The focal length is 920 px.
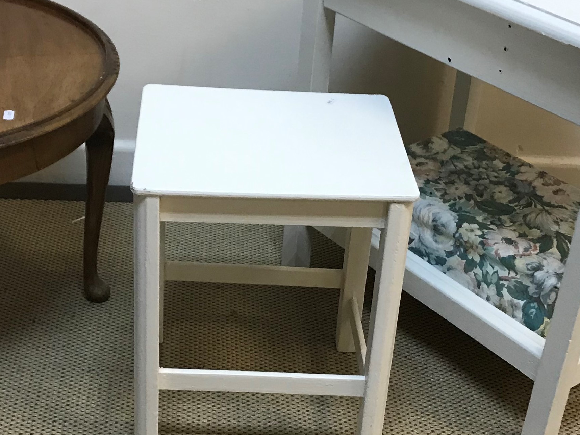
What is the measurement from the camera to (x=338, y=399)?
148 cm

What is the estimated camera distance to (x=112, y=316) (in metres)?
1.60

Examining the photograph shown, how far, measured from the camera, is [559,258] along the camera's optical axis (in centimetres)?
138

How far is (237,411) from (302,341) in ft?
0.68

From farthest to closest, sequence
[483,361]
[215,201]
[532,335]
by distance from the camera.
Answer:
[483,361] > [532,335] > [215,201]

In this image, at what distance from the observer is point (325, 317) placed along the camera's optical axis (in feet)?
5.42

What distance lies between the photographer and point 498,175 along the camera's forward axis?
5.13 feet

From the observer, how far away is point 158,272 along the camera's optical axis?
45.9 inches

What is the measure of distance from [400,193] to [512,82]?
0.21 meters

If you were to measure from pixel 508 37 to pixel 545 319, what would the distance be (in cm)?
44

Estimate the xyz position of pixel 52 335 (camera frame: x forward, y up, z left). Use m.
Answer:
(1.55, -0.20, 0.40)

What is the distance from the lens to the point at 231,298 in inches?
66.2

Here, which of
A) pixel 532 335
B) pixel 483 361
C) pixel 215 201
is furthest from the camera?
pixel 483 361

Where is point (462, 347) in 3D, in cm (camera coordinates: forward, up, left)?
(161, -22, -30)

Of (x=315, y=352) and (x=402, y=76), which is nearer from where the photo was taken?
(x=315, y=352)

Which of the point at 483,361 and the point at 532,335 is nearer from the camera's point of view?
the point at 532,335

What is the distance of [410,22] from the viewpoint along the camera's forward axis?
50.1 inches

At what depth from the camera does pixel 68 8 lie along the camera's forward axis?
1.46 meters

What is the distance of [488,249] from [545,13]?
433 millimetres

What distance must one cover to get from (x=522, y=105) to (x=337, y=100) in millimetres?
708

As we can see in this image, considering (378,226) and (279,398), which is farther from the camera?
(279,398)

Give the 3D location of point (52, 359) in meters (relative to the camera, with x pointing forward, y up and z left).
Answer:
(1.50, -0.23, 0.39)

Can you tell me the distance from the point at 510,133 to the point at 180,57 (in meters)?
0.71
